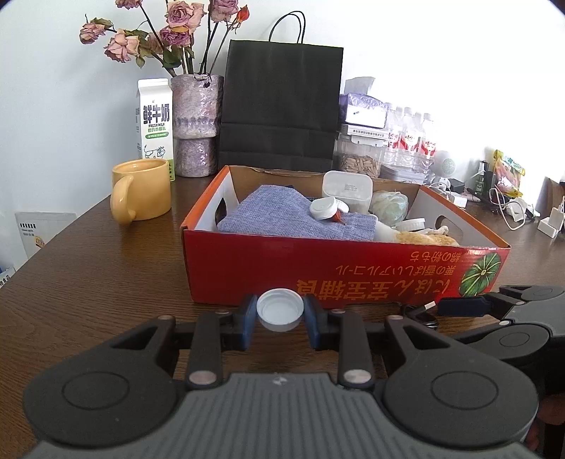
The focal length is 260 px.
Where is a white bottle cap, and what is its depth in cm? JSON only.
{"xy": [324, 208], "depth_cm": 25.8}
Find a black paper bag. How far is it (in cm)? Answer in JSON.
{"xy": [281, 90], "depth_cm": 51.0}
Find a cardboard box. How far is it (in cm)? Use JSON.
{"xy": [226, 267], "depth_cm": 19.7}
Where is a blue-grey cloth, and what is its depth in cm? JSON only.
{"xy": [273, 211], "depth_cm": 25.9}
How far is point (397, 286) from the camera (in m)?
0.21
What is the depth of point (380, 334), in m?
0.09
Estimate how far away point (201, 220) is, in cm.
22.2
